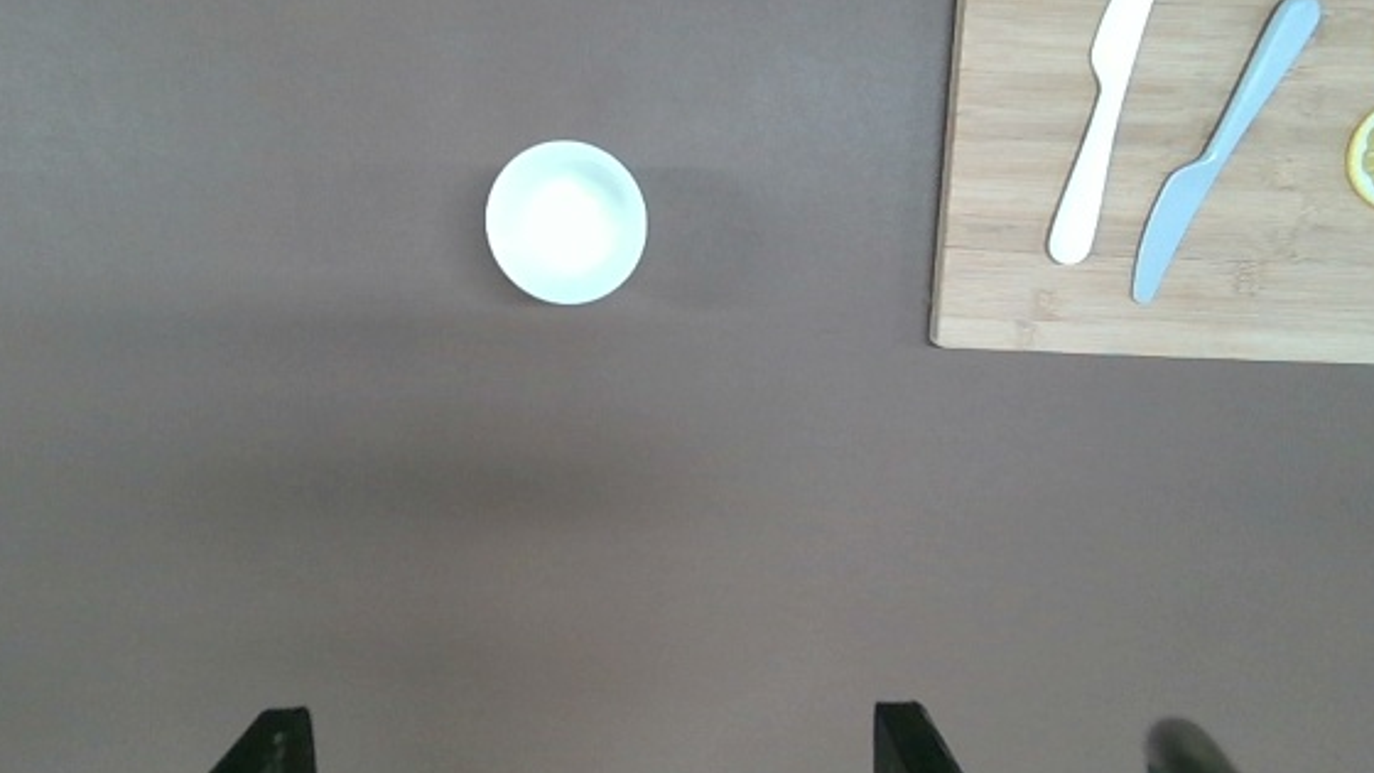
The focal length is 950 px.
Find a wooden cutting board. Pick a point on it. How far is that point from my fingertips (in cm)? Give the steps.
Where the fingertips would meet: at (593, 717), depth ≈ 16.4 cm
Wooden cutting board: at (1291, 271), depth ≈ 51.1 cm
Ahead = object depth - fingertip depth = 51.1 - 16.4 = 34.7 cm
Right of the fingertips ≈ 35.6 cm
Down from the fingertips ≈ -11.5 cm
Total distance = sqrt(ahead^2 + right^2 + down^2) = sqrt(34.7^2 + 35.6^2 + (-11.5)^2) = 51.0 cm
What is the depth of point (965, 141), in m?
0.502
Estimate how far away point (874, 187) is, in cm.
52.2
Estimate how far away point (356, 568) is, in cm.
56.3
